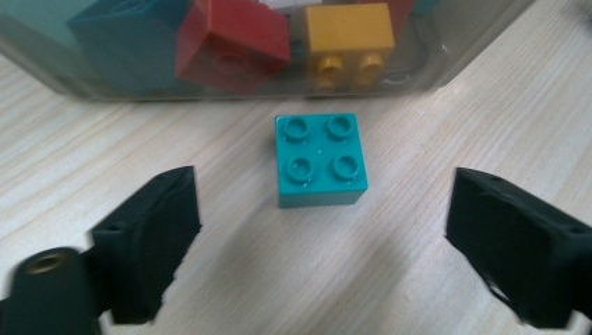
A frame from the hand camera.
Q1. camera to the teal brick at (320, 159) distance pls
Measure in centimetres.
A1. 11.1 cm.

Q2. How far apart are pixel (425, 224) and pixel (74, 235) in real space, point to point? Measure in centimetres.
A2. 13.7 cm.

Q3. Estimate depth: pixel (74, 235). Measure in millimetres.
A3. 114 mm.

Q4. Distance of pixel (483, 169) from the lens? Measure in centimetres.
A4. 13.4 cm.

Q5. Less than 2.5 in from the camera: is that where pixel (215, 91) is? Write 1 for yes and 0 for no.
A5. 0

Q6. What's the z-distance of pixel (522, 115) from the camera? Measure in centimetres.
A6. 14.7 cm.

